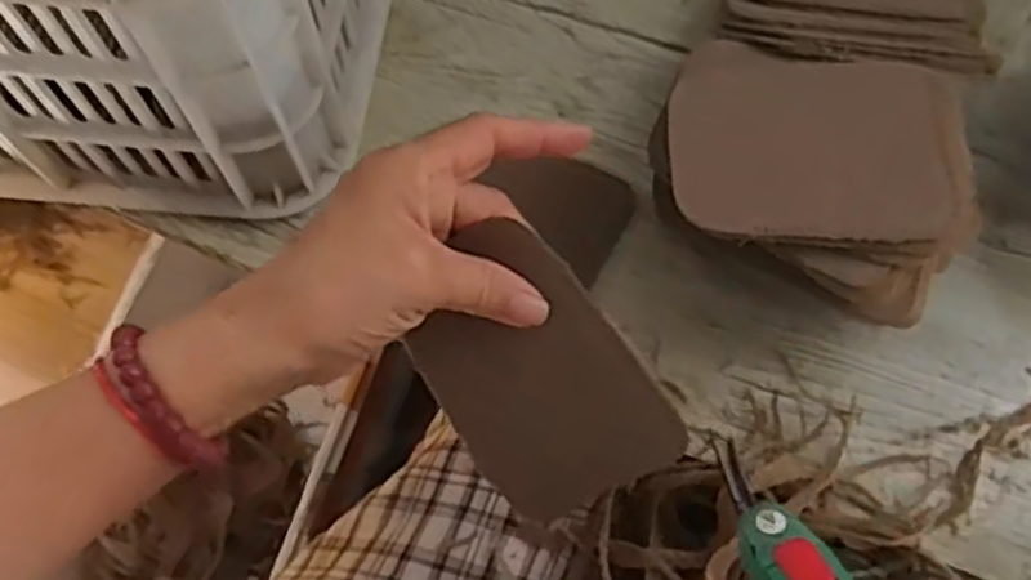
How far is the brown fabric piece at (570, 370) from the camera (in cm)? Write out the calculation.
Opposite edges: (453, 232), (636, 479)
True size ≈ 12.1 cm
Size in the image = √((636 - 453)² + (479 - 232)²) = 307 px
Focal length ≈ 940 px
Distance from the camera = focal length × true size / size in the image = 940 × 12.1 / 307 = 37.0 cm
